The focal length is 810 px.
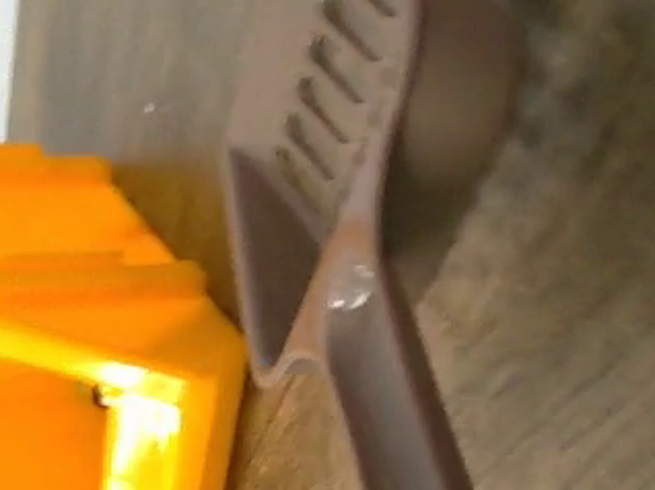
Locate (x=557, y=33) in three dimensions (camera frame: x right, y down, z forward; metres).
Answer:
(0.040, -0.036, 0.139)

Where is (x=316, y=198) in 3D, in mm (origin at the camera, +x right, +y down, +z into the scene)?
(-2, -10, 183)

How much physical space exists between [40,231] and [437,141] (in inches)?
6.91

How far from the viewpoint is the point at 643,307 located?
0.13 m

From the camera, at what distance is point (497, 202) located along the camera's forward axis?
0.15 metres

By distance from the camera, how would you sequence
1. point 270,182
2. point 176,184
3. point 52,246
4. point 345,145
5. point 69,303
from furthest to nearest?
point 176,184 > point 52,246 > point 69,303 > point 270,182 > point 345,145

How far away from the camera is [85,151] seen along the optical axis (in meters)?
0.36

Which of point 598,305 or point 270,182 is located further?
point 270,182

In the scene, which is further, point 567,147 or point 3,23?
point 3,23

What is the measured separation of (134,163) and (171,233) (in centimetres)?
4.0

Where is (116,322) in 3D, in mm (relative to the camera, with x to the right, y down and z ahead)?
(-57, 22, 227)

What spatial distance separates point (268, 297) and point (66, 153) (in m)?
0.24

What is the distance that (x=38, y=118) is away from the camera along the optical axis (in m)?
0.42

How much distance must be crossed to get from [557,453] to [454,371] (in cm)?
3.1

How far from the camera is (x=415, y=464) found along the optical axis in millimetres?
98

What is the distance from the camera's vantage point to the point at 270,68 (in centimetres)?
19.4

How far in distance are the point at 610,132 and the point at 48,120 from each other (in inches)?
13.00

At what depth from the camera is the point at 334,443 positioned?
209 millimetres

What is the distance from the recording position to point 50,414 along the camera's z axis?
0.35 metres

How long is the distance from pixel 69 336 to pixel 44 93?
227 mm

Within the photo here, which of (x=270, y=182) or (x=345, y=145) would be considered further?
(x=270, y=182)

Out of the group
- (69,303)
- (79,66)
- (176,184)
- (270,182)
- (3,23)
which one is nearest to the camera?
(270,182)

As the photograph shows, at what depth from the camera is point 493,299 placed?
0.16 m
